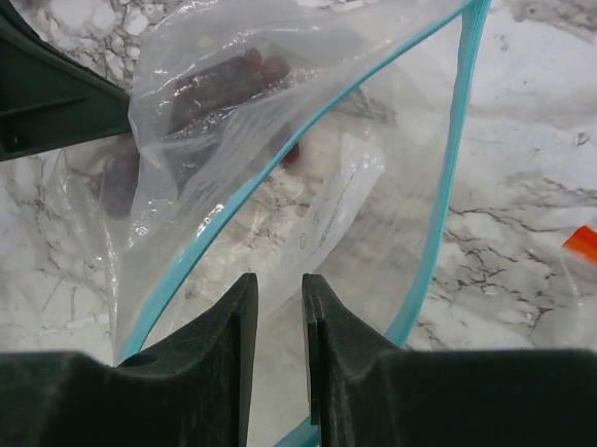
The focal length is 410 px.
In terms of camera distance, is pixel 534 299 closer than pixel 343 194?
Yes

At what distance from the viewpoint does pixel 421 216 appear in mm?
241

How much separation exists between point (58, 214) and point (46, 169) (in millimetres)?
48

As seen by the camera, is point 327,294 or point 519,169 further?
point 519,169

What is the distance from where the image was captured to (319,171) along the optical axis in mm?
269

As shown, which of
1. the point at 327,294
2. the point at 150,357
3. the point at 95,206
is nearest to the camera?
the point at 150,357

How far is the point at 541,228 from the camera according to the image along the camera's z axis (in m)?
0.22

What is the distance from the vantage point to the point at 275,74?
0.839 ft

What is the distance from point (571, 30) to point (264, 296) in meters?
0.25

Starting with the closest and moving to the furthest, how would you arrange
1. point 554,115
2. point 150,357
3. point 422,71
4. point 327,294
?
point 150,357 < point 327,294 < point 554,115 < point 422,71

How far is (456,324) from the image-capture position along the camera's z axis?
22.0 centimetres

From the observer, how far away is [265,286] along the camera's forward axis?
25.9 centimetres

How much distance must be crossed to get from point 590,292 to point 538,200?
5.4cm

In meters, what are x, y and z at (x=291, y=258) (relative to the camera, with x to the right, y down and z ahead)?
(-0.004, 0.022, 0.259)

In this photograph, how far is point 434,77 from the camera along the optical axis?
0.859 ft

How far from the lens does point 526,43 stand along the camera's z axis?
24.9 cm

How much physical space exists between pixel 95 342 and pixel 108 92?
0.17 m

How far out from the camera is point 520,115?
0.784 feet

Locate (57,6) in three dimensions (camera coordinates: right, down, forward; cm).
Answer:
(-24.1, -21.6, 40.3)

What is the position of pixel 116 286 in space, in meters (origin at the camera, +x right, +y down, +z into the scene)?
(-0.131, 0.045, 0.290)

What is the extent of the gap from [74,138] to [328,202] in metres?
0.15

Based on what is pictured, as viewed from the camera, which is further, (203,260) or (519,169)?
(203,260)

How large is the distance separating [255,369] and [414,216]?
0.13 m
